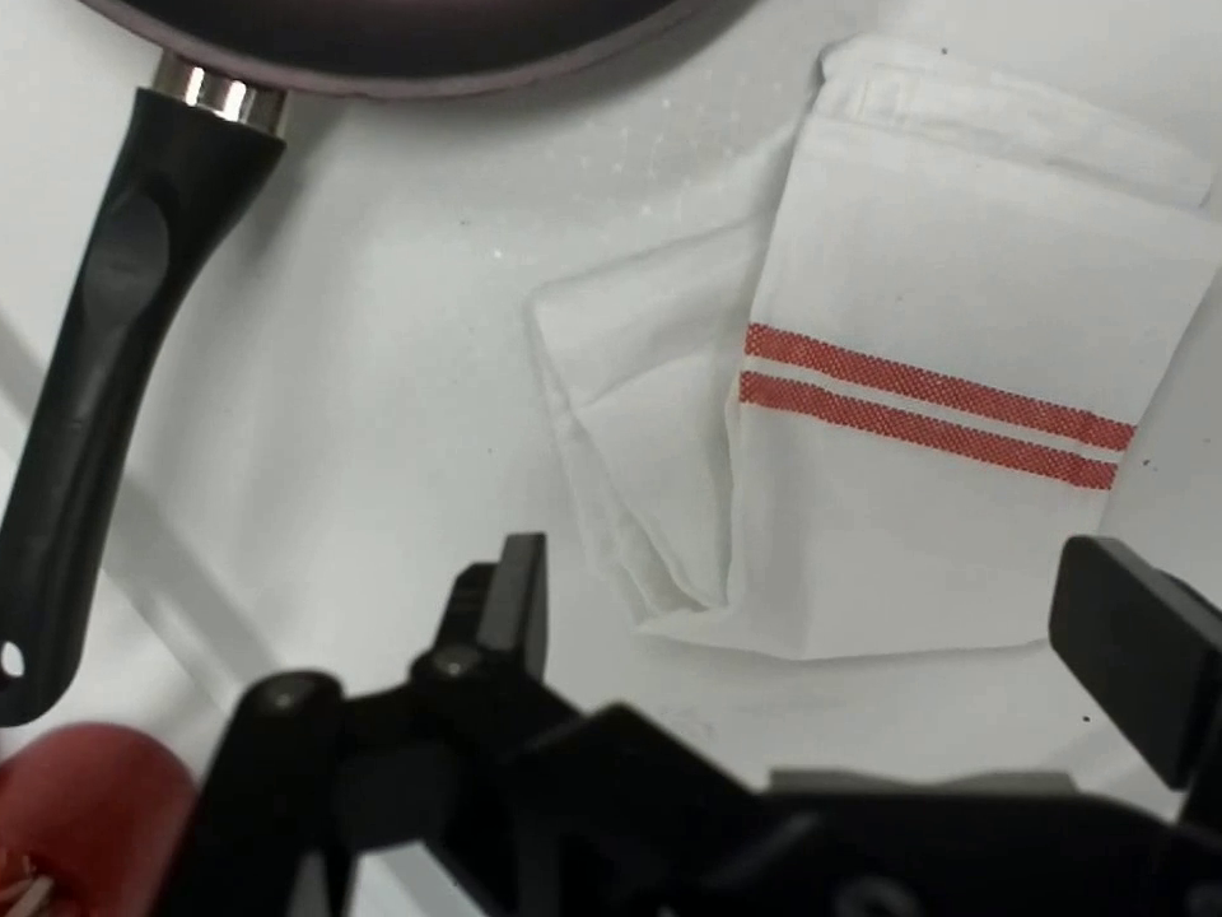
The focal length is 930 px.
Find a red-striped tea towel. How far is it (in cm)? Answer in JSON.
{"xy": [979, 294], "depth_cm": 29.4}
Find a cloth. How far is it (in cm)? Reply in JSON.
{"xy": [752, 526], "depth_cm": 30.1}
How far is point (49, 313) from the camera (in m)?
0.324
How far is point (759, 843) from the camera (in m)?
0.080
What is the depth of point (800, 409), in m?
0.298
